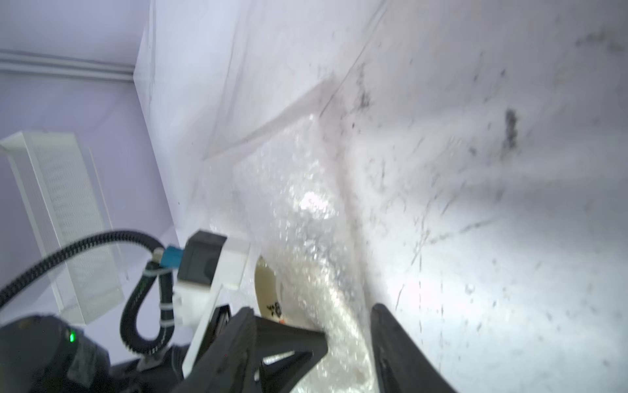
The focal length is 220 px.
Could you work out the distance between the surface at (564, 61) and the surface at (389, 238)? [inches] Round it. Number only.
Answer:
4
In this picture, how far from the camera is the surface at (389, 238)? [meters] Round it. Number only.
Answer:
0.15
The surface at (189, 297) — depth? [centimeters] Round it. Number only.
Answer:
17
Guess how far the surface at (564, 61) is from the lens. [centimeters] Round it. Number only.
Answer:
8
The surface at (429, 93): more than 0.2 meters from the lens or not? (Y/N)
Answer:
N
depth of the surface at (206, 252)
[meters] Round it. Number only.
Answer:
0.17
